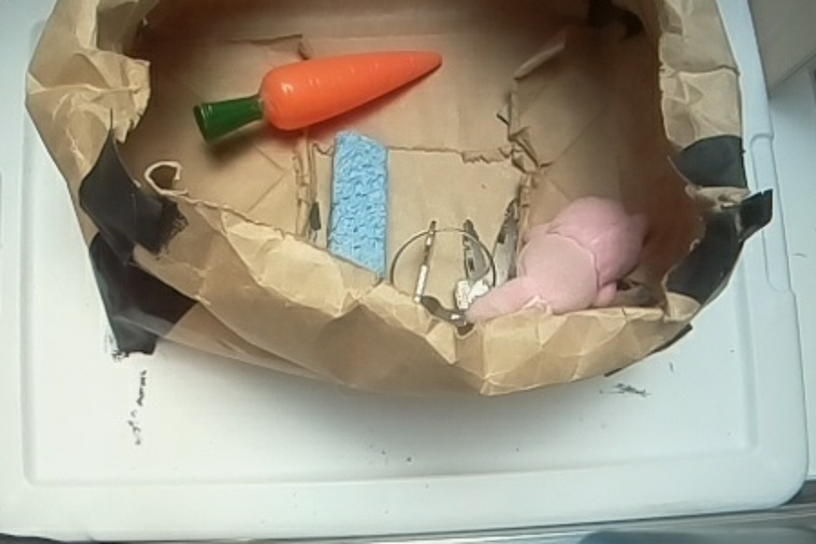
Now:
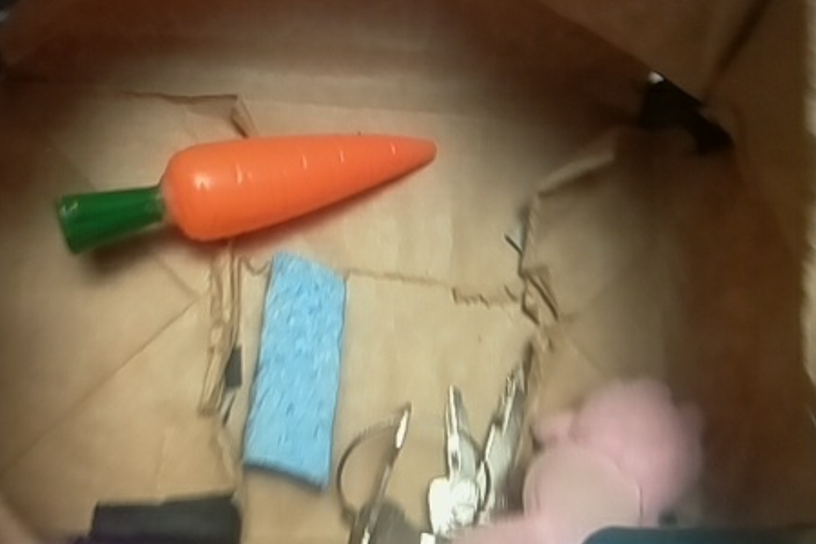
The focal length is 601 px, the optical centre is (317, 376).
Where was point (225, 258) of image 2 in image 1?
[303, 144]
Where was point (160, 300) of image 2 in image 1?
[262, 176]
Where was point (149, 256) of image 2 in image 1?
[251, 148]
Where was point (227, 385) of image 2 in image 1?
[311, 227]
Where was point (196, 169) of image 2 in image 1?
[282, 80]
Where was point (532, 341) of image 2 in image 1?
[520, 183]
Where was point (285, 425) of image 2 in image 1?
[354, 239]
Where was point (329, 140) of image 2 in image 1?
[367, 57]
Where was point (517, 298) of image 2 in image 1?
[508, 155]
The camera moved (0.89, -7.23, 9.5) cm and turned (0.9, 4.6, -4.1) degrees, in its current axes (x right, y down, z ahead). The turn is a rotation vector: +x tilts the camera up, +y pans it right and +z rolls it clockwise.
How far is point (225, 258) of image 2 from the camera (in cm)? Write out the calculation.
Match in image 1: (303, 144)
Lens distortion: small
Corrected for the turn = (303, 144) rotated by (-0.9, -4.6, 4.1) degrees = (271, 152)
Disparity in y = 152 − 258 = -106 px
Pixels from centre = 152 − 376 = -224 px
Depth = (focal length × move down − pixels from centre × move ahead) / disparity = (601 × (-7.23) − (-224) × 9.5) / (-106) = (-4345.23 − (-2128)) / (-106) = -2217.23 / (-106) = 20.9 cm
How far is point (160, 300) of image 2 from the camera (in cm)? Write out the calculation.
Match in image 1: (262, 176)
Lens distortion: small
Corrected for the turn = (262, 176) rotated by (-0.9, -4.6, 4.1) degrees = (228, 179)
Disparity in y = 179 − 300 = -121 px
Pixels from centre = 179 − 376 = -197 px
Depth = (focal length × move down − pixels from centre × move ahead) / disparity = (601 × (-7.23) − (-197) × 9.5) / (-121) = (-4345.23 − (-1871.5)) / (-121) = -2473.73 / (-121) = 20.4 cm
